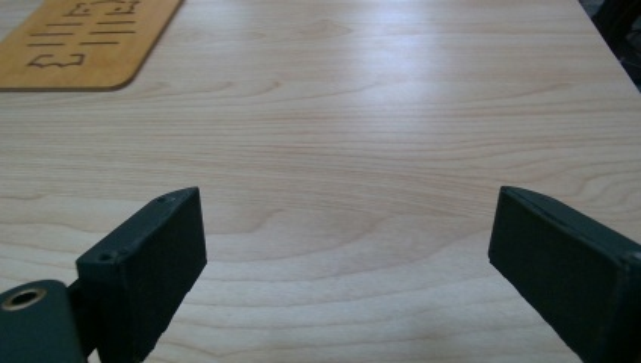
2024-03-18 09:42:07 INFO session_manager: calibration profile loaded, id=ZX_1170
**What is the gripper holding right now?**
Nothing at all.

**Find the depth of the spot at pixel (573, 277).**
The spot at pixel (573, 277) sits about 2.7 inches away.

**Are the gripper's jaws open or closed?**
The jaws are open, with a wide gap between them.

**Can you estimate how far the spot at pixel (44, 153) is from the spot at pixel (386, 244)?**
Around 8.3 inches.

**Which is nearer in depth, the spot at pixel (44, 153) or the spot at pixel (219, 257)?**
The spot at pixel (219, 257).

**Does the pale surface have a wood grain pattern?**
Yes, it does.

**What depth would a depth sensor at the camera report for the table at (378, 114)?**
I'd estimate 7.7 inches.

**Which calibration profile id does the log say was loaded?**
The log says the profile id was ZX_1170.

